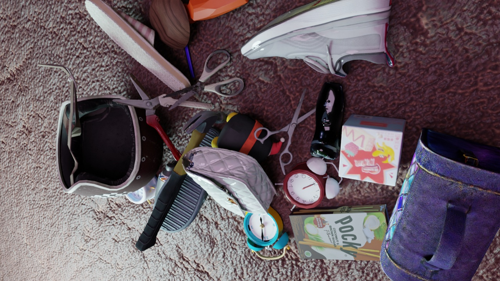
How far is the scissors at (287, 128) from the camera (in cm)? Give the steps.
Opposite edges: (254, 133), (306, 89)
Actual size across the view ≈ 12.8 cm
Size in pixels = √((306 − 254)² + (133 − 89)²) = 68 px
Focal length ≈ 360 px
Depth = focal length × actual size / size in pixels = 360 × 12.8 / 68 = 67.8 cm
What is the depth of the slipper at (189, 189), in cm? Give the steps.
Opposite edges: (218, 129), (168, 233)
Actual size across the view ≈ 25.9 cm
Size in pixels = √((218 − 168)² + (233 − 129)²) = 115 px
Depth = focal length × actual size / size in pixels = 360 × 25.9 / 115 = 81.1 cm
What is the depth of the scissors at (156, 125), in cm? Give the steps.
Opposite edges: (113, 100), (212, 107)
Actual size across the view ≈ 20.2 cm
Size in pixels = √((212 − 113)² + (107 − 100)²) = 99 px
Depth = focal length × actual size / size in pixels = 360 × 20.2 / 99 = 73.5 cm
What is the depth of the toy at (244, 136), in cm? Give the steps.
Opposite edges: (222, 128), (280, 147)
Actual size across the view ≈ 12.1 cm
Size in pixels = √((280 − 222)² + (147 − 128)²) = 61 px
Depth = focal length × actual size / size in pixels = 360 × 12.1 / 61 = 71.4 cm
